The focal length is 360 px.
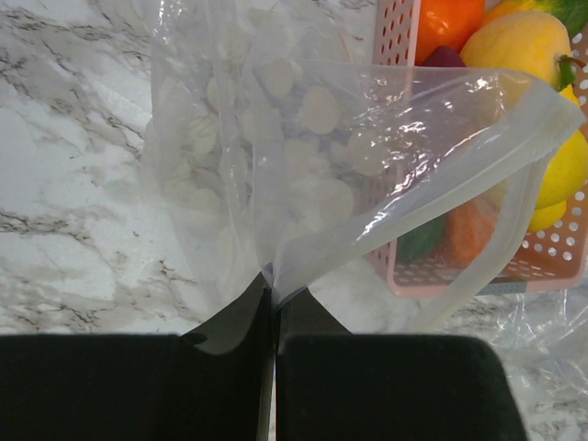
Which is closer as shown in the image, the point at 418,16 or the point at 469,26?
the point at 418,16

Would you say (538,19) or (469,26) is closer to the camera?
(538,19)

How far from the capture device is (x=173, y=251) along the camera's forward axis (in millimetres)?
329

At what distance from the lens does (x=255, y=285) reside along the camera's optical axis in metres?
0.114

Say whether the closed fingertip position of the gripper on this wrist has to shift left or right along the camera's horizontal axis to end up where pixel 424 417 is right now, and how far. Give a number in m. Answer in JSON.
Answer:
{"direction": "right", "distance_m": 0.017}

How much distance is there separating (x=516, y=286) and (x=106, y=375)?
14.65 inches

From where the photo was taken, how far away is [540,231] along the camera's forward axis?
38.0 cm

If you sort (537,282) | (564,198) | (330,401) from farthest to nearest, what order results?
(537,282) > (564,198) > (330,401)

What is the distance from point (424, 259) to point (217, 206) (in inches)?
7.83

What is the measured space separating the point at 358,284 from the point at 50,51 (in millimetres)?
340

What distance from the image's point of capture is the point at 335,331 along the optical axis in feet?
0.261

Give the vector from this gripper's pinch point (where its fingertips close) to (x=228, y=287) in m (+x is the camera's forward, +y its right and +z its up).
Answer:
(0.198, -0.059, -0.041)

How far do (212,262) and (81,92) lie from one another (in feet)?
0.584

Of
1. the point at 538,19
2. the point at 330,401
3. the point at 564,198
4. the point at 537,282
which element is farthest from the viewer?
the point at 537,282

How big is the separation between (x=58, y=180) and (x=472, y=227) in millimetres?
355

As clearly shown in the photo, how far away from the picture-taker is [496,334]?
1.460ft

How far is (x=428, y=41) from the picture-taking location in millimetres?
292

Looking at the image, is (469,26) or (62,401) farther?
(469,26)

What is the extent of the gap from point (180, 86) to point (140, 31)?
51mm

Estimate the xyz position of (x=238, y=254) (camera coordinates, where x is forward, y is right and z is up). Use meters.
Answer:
(0.339, -0.055, -0.027)

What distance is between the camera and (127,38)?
28.6 centimetres

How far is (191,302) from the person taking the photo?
34.3 centimetres

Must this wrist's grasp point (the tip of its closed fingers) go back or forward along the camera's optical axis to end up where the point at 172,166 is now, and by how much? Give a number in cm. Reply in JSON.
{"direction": "forward", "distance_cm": 16.0}

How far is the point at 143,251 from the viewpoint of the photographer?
1.059 feet

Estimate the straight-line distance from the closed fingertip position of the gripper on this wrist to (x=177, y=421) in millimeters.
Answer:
115

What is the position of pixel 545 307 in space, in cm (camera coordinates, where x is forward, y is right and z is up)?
(45.6, 31.7, -10.5)

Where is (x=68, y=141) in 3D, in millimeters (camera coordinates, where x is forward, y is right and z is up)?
(291, -187, 69)
